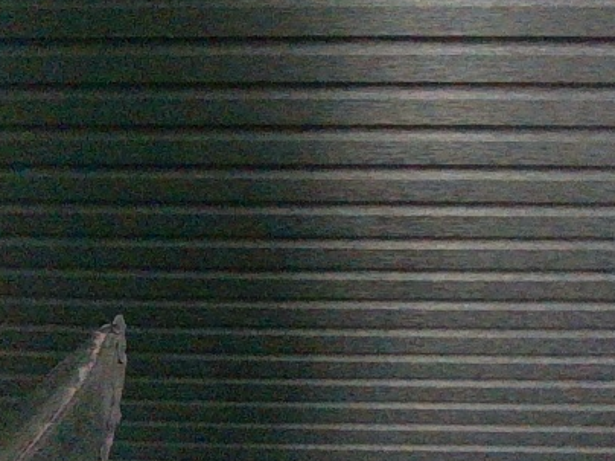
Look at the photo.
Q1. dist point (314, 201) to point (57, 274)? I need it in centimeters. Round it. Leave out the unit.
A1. 16

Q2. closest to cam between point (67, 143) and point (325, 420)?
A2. point (67, 143)

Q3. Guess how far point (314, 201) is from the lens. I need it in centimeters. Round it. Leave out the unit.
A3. 32

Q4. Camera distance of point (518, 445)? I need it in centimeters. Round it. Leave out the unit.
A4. 42

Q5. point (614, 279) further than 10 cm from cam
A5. Yes

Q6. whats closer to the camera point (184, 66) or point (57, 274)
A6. point (184, 66)

